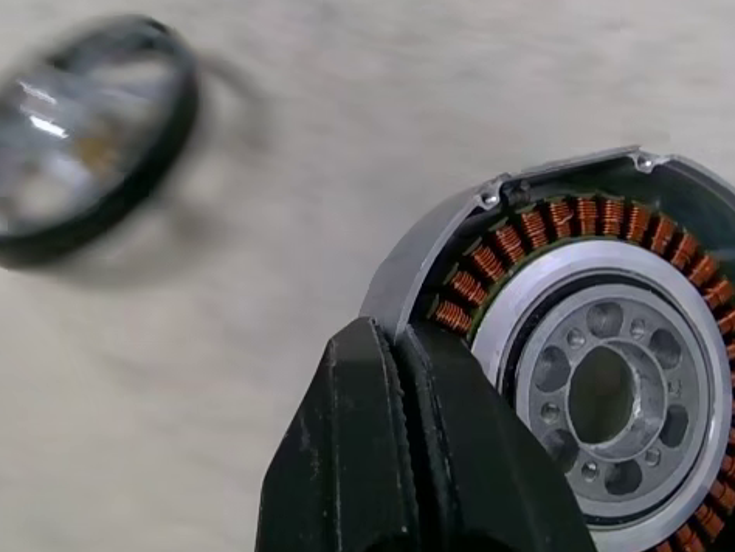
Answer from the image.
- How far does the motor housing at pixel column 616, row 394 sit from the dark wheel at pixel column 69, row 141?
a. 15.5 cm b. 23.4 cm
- a.
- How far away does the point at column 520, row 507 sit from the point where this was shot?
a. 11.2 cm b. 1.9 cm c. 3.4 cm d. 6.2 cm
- d.
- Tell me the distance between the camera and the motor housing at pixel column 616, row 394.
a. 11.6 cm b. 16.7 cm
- a.
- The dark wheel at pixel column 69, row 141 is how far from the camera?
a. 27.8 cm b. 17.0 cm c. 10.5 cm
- b.
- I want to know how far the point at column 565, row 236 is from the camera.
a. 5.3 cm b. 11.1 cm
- b.
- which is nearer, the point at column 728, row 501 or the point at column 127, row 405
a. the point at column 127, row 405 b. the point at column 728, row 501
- b.
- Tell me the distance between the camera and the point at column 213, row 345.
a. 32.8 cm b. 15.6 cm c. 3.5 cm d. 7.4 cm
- b.
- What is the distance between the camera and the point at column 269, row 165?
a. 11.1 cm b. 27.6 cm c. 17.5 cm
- c.
